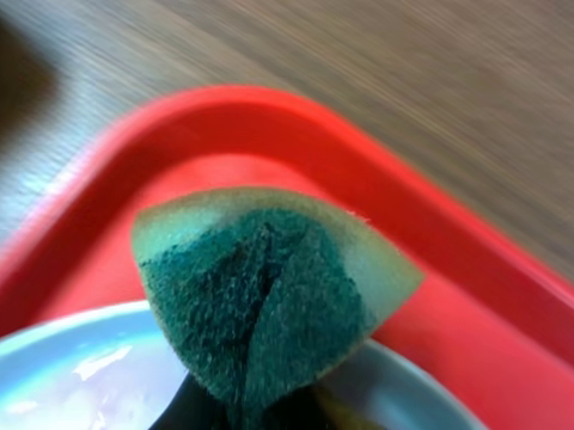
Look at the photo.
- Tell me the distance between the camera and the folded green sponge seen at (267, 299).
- Around 7.2 centimeters
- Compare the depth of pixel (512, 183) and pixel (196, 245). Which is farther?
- Pixel (512, 183)
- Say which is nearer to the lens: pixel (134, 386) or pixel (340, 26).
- Pixel (134, 386)
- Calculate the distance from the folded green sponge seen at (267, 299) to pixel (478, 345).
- Around 8.8 centimeters
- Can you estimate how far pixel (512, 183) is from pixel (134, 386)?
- Around 14.3 centimeters
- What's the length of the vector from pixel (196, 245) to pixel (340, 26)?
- Around 10.9 centimeters
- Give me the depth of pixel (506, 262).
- Around 12.2 centimeters
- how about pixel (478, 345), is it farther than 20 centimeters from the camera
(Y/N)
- N
